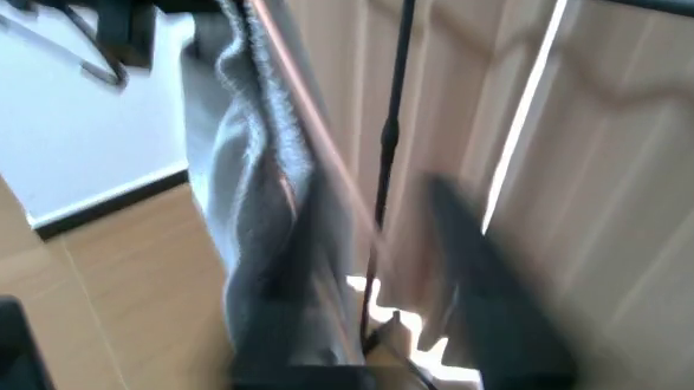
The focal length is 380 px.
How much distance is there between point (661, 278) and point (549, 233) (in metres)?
0.184

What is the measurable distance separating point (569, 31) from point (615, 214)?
0.310 m

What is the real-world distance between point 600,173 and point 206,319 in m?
1.198

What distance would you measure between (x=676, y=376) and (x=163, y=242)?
1.598 metres

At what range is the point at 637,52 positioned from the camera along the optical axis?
498 millimetres

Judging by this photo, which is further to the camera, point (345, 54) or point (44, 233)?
point (44, 233)

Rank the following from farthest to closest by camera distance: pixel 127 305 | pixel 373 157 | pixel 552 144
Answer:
pixel 127 305 > pixel 373 157 > pixel 552 144

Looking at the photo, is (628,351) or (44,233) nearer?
(628,351)

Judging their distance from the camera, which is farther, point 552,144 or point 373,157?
point 373,157

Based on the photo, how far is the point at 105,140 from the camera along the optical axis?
1.589m

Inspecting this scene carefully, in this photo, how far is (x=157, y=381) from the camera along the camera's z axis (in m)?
1.135

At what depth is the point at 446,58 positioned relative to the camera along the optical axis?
0.651 meters

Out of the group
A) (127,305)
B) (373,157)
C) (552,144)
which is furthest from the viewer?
(127,305)

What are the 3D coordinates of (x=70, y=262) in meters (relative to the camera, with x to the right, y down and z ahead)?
(-1.068, 0.262, 1.468)

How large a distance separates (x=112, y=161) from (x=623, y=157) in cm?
179.2

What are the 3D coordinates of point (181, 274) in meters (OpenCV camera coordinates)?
(-0.617, 0.297, 1.425)

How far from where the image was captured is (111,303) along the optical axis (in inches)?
52.73

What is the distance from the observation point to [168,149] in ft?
5.746

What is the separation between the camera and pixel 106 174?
1665 millimetres

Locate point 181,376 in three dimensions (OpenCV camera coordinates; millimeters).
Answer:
(-497, 545, 1143)

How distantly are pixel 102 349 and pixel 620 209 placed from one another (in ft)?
4.733

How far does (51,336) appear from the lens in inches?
49.18

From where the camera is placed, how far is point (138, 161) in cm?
171.0
